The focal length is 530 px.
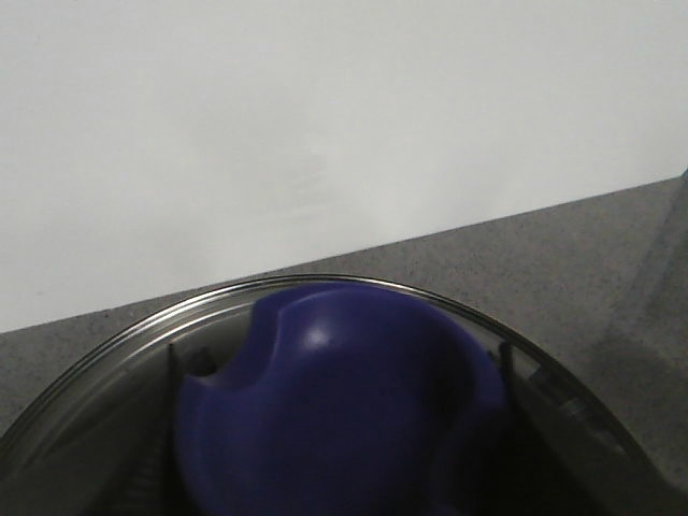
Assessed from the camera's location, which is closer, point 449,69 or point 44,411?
point 44,411

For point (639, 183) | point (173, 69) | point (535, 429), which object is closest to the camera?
point (535, 429)

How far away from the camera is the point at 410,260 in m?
0.47

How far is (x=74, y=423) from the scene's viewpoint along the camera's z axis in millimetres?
80

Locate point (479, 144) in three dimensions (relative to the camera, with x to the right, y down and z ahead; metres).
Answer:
(0.118, -0.080, 0.463)

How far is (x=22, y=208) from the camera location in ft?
1.05

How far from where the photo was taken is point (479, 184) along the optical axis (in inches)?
19.41

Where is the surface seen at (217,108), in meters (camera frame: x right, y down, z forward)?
(-0.081, -0.082, 0.339)

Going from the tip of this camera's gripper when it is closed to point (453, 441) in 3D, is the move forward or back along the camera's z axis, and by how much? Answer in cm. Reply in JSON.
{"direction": "back", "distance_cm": 2.0}

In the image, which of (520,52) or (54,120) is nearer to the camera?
(54,120)

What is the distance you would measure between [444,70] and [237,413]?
1.167ft

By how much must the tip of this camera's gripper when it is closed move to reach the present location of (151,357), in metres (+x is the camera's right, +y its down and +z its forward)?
(-0.059, 0.004, 0.048)

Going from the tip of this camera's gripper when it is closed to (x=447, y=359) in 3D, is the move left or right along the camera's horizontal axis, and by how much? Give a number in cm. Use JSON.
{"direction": "right", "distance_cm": 2.2}

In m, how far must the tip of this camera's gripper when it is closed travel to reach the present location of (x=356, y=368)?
0.006

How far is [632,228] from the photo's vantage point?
543 mm

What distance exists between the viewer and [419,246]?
19.19 inches

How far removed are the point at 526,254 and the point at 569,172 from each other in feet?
0.37

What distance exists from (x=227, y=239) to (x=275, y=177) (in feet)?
0.20

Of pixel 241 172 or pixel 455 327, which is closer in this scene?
pixel 455 327

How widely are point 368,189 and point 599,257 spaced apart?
23.6 cm

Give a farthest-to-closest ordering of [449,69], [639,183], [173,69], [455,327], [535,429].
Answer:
[639,183] > [449,69] > [173,69] > [455,327] > [535,429]

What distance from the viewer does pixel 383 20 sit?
0.36 meters

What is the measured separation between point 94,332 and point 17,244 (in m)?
0.08

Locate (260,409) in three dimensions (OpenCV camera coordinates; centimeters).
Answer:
(-1.6, 3.3, 10.1)

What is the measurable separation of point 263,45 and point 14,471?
30.3 centimetres

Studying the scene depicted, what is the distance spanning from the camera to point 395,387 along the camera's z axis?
112 mm

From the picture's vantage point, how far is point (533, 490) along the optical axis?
0.09 m
